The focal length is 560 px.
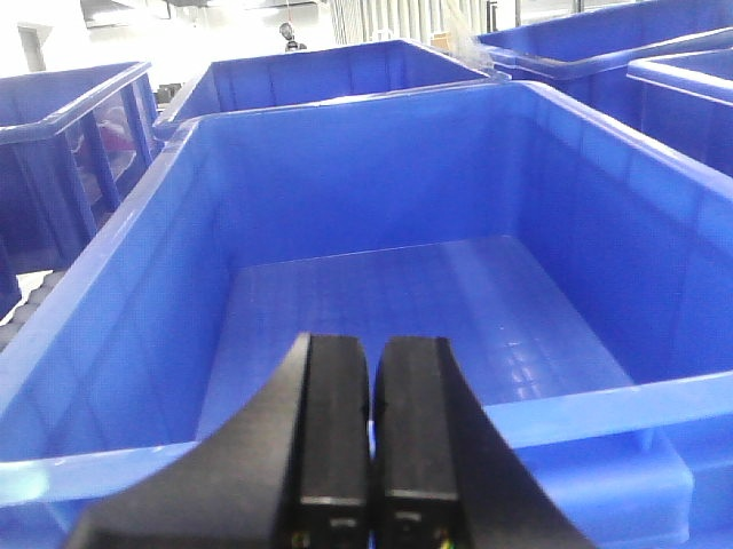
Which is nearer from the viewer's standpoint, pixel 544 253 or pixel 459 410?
pixel 459 410

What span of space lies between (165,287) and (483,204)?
330 millimetres

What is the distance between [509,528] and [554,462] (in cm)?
11.0

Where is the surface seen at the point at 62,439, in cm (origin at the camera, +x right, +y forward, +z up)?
(-11.2, 21.8, -7.3)

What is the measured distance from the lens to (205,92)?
2.584 ft

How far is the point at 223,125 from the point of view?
1.696 feet

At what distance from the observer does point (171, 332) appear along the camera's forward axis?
35.6 centimetres

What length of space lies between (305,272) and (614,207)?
289 millimetres

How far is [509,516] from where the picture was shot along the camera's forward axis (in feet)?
0.222

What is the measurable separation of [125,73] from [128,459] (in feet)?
2.427

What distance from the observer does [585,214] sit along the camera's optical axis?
0.414 meters

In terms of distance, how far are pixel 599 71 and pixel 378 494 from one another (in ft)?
2.029

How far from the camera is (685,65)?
606 mm

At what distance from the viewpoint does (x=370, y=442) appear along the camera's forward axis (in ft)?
0.291

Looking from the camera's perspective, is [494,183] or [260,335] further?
[494,183]

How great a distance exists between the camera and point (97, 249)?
11.41 inches

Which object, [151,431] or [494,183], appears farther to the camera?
[494,183]

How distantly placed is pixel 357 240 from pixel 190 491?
510 mm

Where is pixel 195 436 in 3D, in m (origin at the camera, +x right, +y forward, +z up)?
(-0.106, 0.376, -0.124)

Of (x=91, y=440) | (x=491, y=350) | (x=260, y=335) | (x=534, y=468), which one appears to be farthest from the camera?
(x=260, y=335)

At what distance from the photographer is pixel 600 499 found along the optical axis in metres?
0.162

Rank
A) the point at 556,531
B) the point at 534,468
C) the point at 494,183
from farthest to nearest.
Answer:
the point at 494,183 → the point at 534,468 → the point at 556,531

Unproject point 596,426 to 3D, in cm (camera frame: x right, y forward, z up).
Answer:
(6.5, 15.6, -4.8)
